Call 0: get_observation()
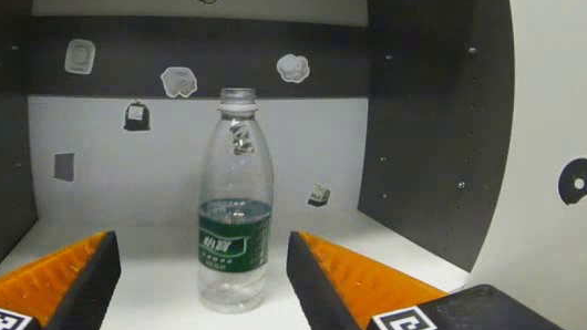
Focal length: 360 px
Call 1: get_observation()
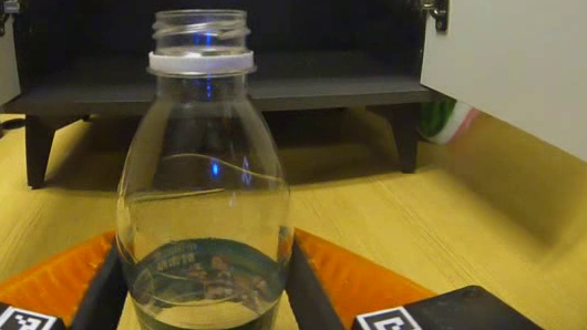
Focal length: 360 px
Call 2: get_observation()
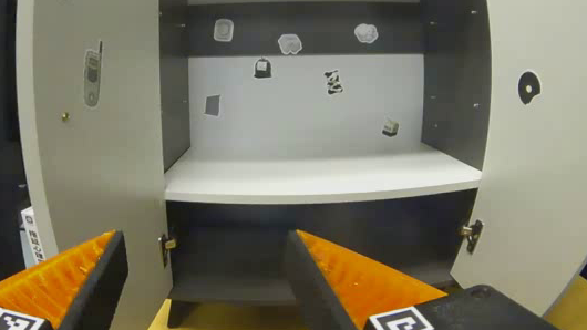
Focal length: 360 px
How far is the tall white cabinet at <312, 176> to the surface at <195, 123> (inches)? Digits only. 11.6
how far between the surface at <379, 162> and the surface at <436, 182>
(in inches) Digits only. 5.7
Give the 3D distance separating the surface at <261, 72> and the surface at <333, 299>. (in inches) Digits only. 24.2
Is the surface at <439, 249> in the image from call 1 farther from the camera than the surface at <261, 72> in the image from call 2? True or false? False
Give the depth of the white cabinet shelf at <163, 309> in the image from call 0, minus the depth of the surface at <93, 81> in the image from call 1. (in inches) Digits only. -1.9
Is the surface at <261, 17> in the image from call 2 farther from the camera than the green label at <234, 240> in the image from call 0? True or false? True
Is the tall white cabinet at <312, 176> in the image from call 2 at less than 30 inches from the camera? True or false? True
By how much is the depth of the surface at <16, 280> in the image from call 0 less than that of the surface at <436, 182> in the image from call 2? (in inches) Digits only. 15.7
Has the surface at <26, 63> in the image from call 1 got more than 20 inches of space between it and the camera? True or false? False
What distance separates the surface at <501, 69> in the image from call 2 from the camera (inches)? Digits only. 16.2
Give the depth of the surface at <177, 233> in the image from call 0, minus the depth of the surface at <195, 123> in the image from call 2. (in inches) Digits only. -9.0
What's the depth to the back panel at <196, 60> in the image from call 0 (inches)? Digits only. 16.5
